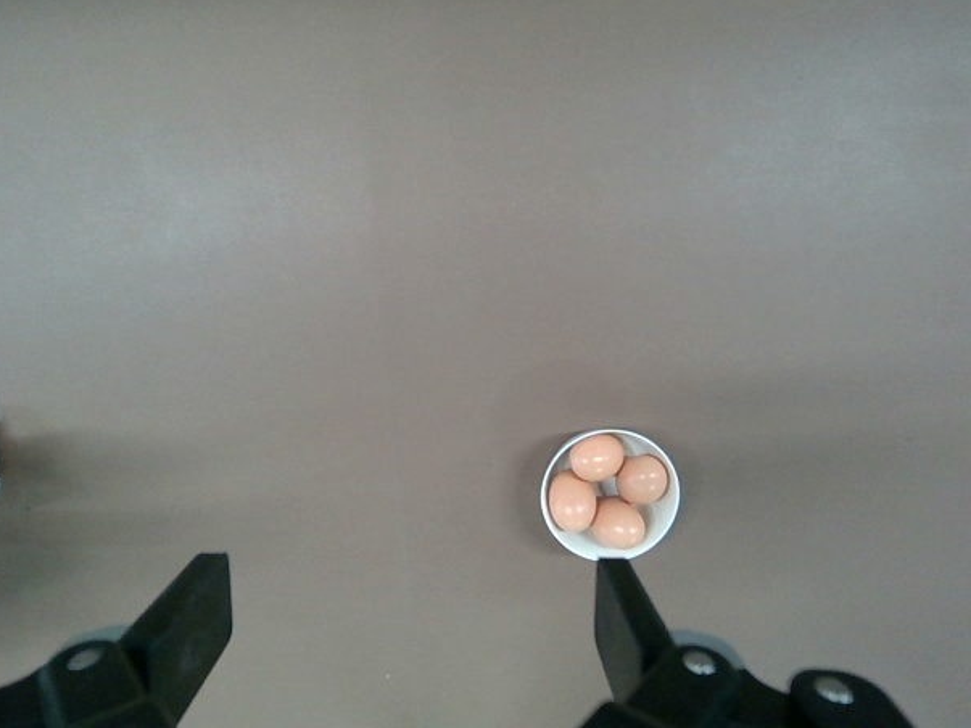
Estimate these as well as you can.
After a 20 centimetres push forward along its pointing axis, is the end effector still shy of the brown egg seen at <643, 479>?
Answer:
yep
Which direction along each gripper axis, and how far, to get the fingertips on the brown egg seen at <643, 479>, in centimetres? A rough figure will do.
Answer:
It's 17 centimetres right, 10 centimetres down and 36 centimetres forward in the gripper's frame.
